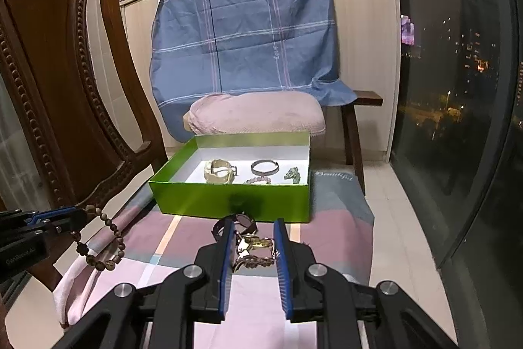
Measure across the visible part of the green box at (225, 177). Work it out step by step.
Real span ≈ 31.4 cm
Opposite edges: (152, 177), (308, 177)
Apparent span = 308 - 152 = 156 px
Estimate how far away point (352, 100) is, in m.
0.933
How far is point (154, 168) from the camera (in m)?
0.524
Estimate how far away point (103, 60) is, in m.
1.083
